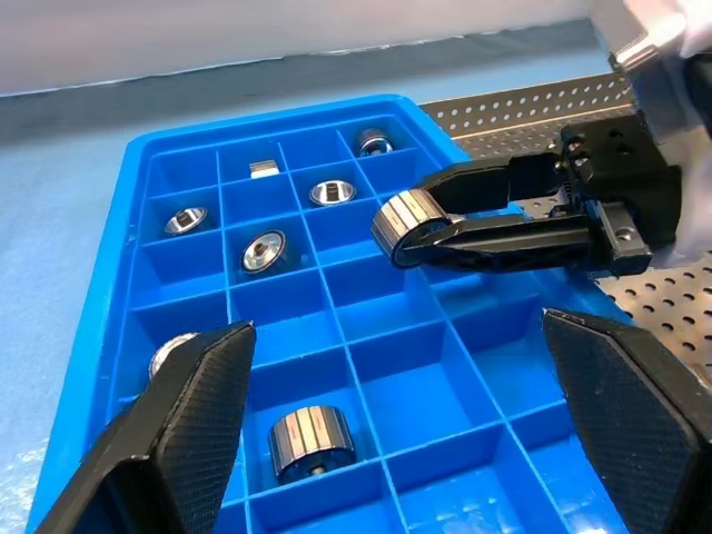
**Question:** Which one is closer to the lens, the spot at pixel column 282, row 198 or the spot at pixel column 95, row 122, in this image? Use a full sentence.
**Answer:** When the spot at pixel column 282, row 198 and the spot at pixel column 95, row 122 are compared by distance to the camera, the closer is the spot at pixel column 282, row 198.

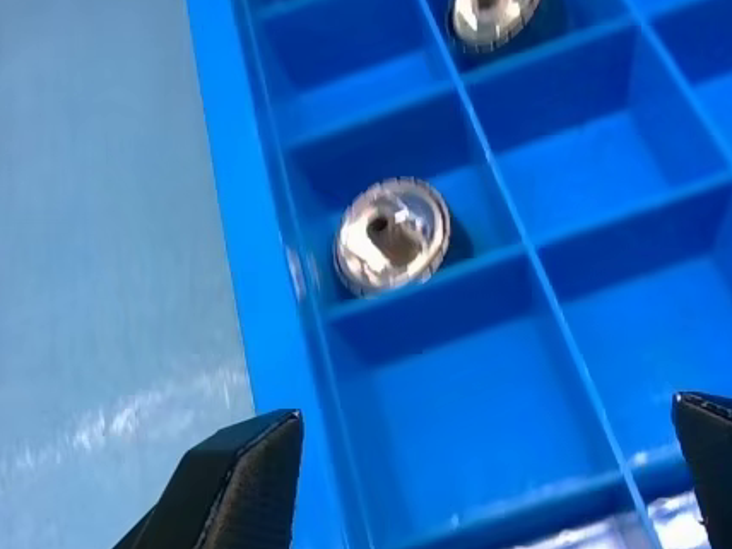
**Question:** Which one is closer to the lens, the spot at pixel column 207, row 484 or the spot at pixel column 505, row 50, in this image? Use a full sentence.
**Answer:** When the spot at pixel column 207, row 484 and the spot at pixel column 505, row 50 are compared by distance to the camera, the closer is the spot at pixel column 207, row 484.

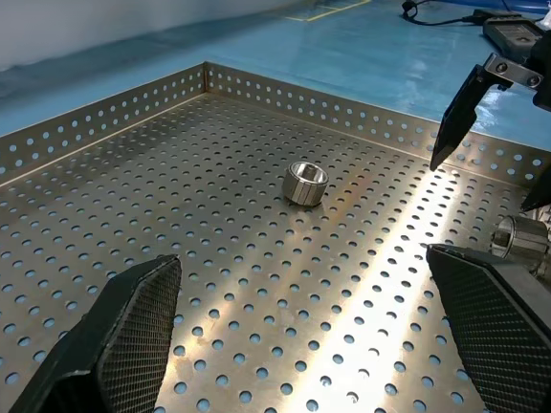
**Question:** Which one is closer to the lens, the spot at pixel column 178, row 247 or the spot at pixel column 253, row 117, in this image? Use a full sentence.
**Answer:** When the spot at pixel column 178, row 247 and the spot at pixel column 253, row 117 are compared by distance to the camera, the closer is the spot at pixel column 178, row 247.

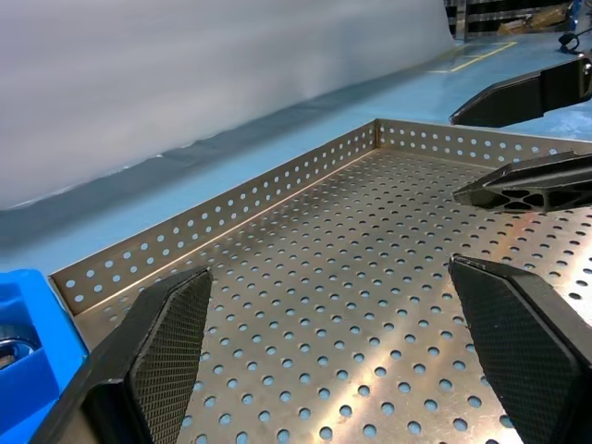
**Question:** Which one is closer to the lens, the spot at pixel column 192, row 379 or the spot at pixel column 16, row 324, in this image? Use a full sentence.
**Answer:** When the spot at pixel column 192, row 379 and the spot at pixel column 16, row 324 are compared by distance to the camera, the closer is the spot at pixel column 192, row 379.

